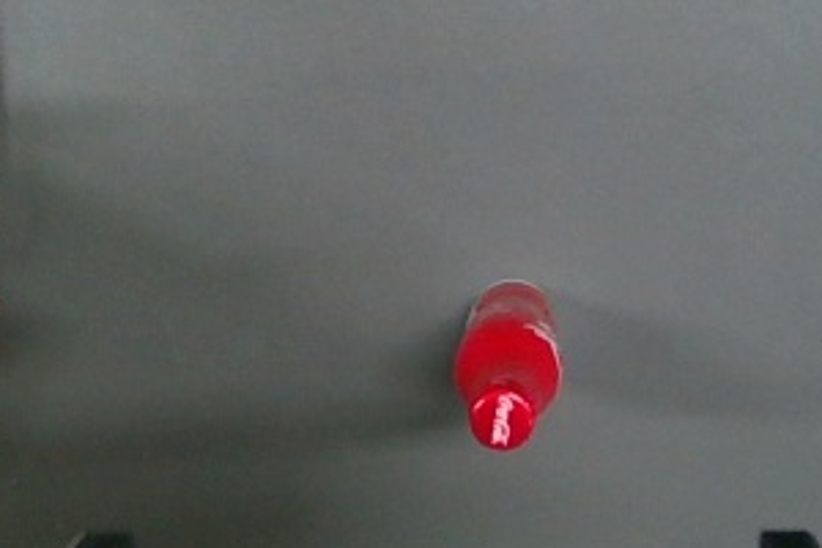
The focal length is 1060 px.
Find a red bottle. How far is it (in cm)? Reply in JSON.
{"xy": [505, 365], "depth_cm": 47.4}
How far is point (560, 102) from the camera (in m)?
0.611
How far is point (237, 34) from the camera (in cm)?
61.1
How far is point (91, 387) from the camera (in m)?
0.633
